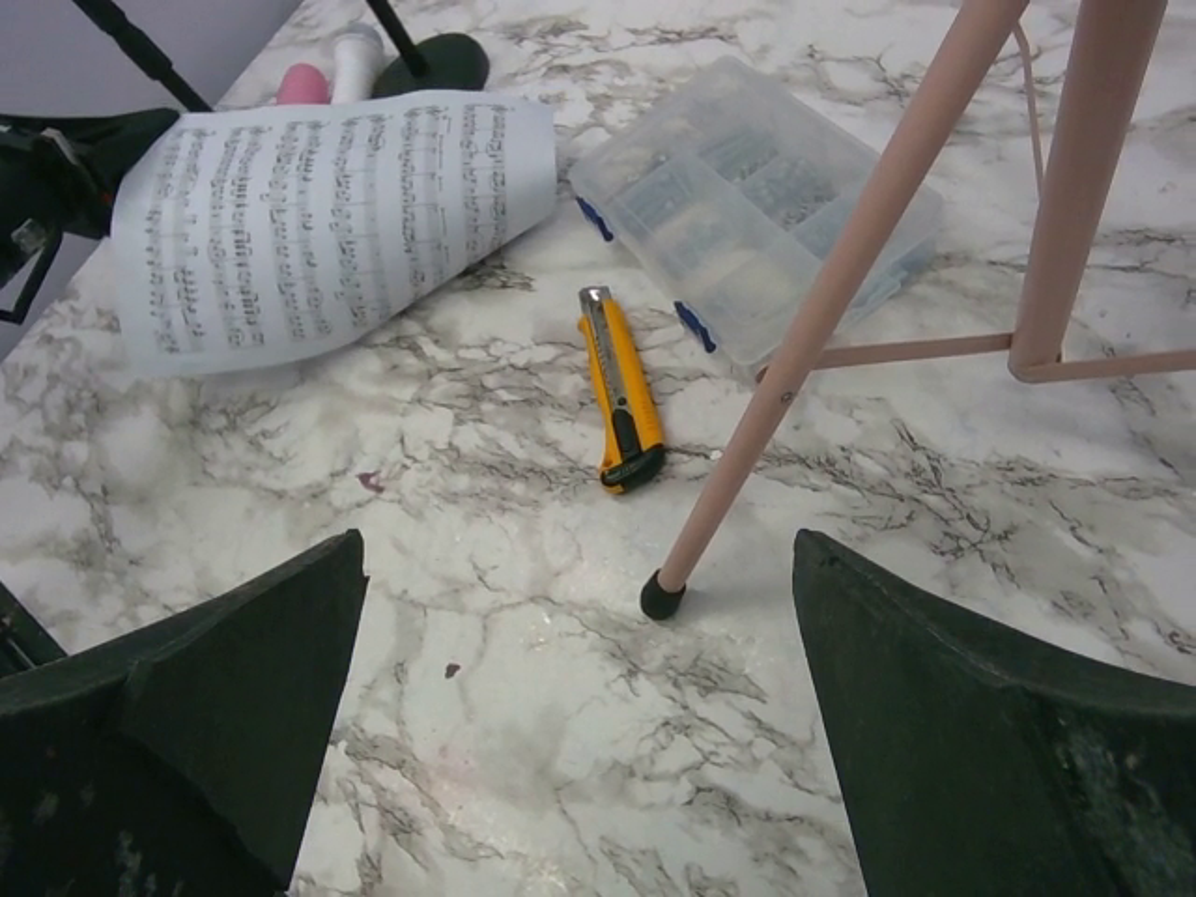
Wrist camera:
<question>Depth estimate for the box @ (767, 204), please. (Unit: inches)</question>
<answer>Approximately 16.4 in.</answer>
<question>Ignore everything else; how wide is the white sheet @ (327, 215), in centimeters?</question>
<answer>17.0 cm, roughly.</answer>
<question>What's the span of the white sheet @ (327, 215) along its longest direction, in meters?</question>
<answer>Looks like 0.299 m.</answer>
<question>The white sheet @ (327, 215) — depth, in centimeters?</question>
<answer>That's 48.4 cm.</answer>
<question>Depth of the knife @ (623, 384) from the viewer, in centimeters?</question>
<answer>Somewhere near 42.7 cm.</answer>
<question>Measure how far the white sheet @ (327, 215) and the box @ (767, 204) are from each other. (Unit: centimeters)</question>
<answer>About 28.5 cm.</answer>
